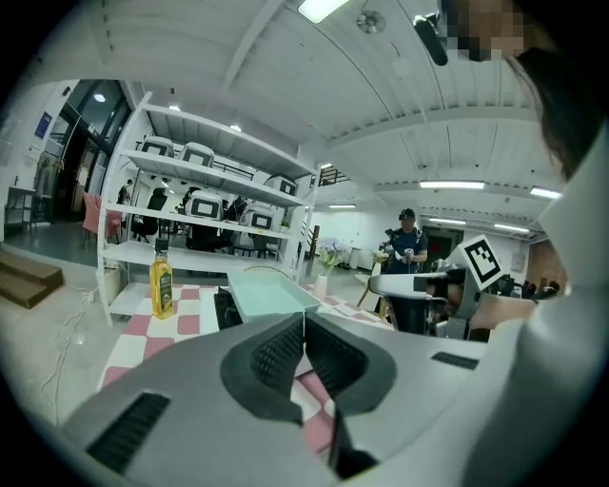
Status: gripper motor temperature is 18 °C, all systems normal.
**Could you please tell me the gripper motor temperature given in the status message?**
18 °C

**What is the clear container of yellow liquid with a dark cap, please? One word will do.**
Bottle

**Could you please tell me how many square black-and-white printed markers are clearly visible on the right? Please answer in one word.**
One

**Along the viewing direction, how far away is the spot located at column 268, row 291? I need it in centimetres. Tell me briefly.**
Roughly 36 cm.

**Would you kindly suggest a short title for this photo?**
Gripper over a checkered table

